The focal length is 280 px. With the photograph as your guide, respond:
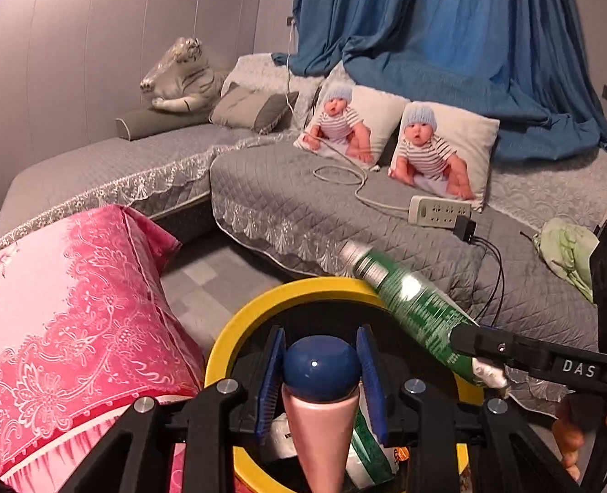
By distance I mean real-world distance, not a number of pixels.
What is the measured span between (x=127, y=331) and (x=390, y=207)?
68.3cm

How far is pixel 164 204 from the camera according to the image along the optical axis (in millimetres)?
961

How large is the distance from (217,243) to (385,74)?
1.147 m

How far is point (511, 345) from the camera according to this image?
12.4 centimetres

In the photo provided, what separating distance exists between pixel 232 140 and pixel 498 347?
4.337 feet

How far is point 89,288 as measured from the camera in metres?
0.241

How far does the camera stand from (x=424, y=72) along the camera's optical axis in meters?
1.059

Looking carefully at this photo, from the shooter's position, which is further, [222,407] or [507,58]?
[507,58]

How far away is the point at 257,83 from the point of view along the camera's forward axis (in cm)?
152.6

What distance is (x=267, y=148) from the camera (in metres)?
1.147

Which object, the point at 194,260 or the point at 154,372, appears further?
the point at 194,260

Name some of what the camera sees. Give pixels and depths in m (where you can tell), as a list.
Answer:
- pink-covered worktop [71,303]
- pink tube [324,448]: 0.091 m
- yellow-rimmed bin [249,325]: 0.280 m

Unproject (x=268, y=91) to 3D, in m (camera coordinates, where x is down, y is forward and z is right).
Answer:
(-0.896, 1.444, -0.216)

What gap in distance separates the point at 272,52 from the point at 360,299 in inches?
86.68

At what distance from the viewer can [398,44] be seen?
3.794 ft

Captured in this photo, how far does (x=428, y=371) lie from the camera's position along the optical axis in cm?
28.2

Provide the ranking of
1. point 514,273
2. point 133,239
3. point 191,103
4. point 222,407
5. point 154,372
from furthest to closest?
1. point 191,103
2. point 514,273
3. point 133,239
4. point 154,372
5. point 222,407

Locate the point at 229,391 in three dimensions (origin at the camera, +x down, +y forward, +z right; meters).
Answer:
(0.043, 0.074, -0.023)
